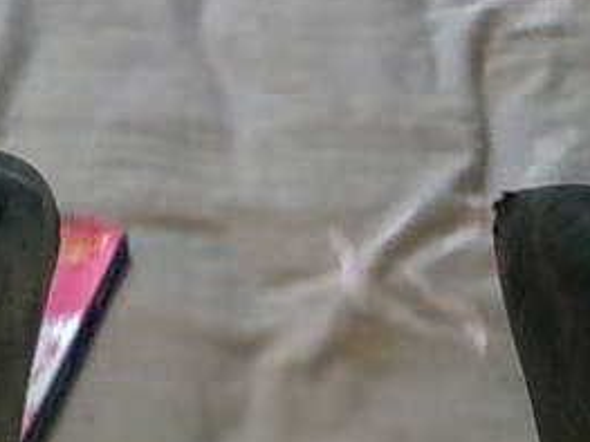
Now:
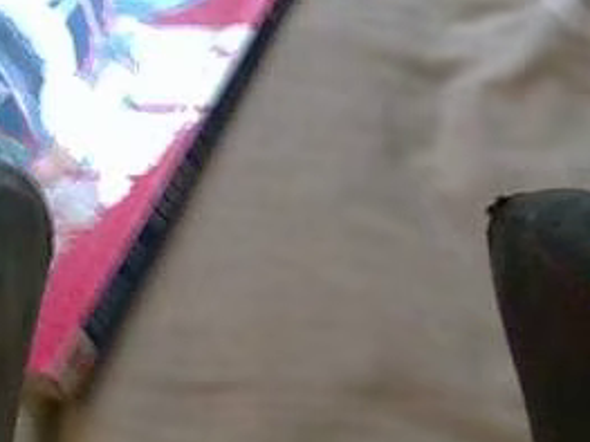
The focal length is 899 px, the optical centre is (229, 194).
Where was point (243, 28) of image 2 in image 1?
[74, 318]
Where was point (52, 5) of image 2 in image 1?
out of view
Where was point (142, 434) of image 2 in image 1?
out of view
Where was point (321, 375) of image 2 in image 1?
out of view
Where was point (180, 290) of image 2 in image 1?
out of view
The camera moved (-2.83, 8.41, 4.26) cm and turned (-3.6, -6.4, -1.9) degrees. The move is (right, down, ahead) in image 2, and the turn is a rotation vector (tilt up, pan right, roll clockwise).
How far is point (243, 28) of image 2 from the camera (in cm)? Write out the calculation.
Match in image 1: (74, 318)
Lens distortion: small
Corrected for the turn = (74, 318) rotated by (3.6, 6.4, 1.9) degrees = (174, 256)
Shift in y = 256 − 28 = 228 px
Pixels from centre = 256 − 194 = 62 px
Depth = (focal length × move down − pixels from centre × move ahead) ÷ shift = (899 × 8.41 − 62 × 4.26) ÷ 228 = (7560.59 − 264.12) ÷ 228 = 7296.47 ÷ 228 = 32.0 cm
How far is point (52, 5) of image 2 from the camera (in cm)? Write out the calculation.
Match in image 1: out of view, so can't triangulate
Depth by eye ≈ 32.6 cm
